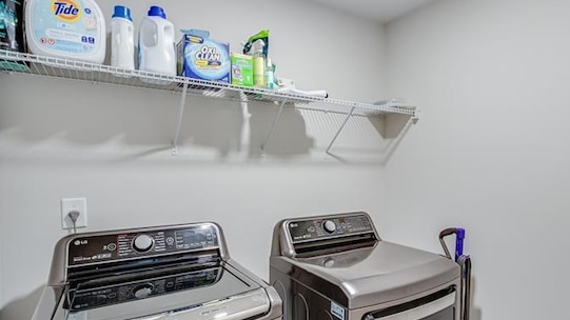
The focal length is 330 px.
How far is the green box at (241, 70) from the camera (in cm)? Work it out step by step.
Edge pixels: (241, 53), (242, 87)
Real size ≈ 15.2 cm
Size in the image = sqrt((242 - 241)^2 + (87 - 53)^2) = 34 px
Depth = focal length * real size / size in the image = 330 * 15.2 / 34 = 147.5 cm
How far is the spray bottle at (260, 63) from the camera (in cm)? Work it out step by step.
Edge pixels: (258, 39), (261, 88)
Real size ≈ 22.7 cm
Size in the image = sqrt((261 - 258)^2 + (88 - 39)^2) = 49 px
Depth = focal length * real size / size in the image = 330 * 22.7 / 49 = 152.9 cm
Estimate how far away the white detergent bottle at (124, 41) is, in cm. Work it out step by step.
Edge pixels: (123, 5), (122, 69)
Real size ≈ 24.6 cm
Size in the image = sqrt((123 - 122)^2 + (69 - 5)^2) = 64 px
Depth = focal length * real size / size in the image = 330 * 24.6 / 64 = 126.8 cm
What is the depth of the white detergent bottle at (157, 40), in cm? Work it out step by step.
Edge pixels: (158, 5), (158, 74)
Real size ≈ 27.4 cm
Size in the image = 74 - 5 = 69 px
Depth = focal length * real size / size in the image = 330 * 27.4 / 69 = 131.0 cm
